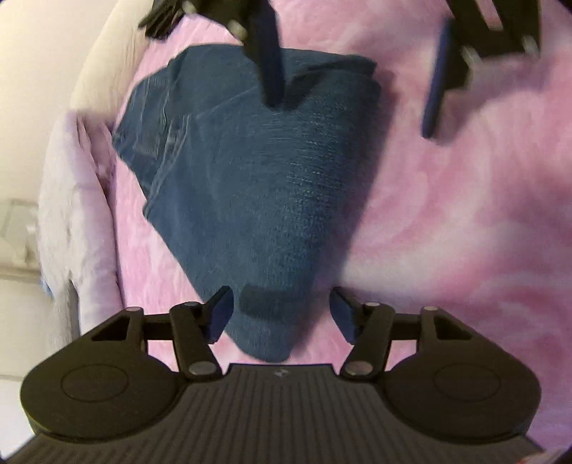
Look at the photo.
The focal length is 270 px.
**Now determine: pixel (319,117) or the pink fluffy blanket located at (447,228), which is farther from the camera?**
It would be pixel (319,117).

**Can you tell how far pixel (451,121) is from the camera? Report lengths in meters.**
0.11 meters.

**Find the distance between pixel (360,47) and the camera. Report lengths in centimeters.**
The depth is 15 centimeters.

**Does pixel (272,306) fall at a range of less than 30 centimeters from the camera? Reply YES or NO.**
YES

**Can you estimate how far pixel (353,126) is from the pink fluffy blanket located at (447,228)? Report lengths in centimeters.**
Approximately 8 centimeters.

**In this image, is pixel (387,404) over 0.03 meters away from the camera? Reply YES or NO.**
YES

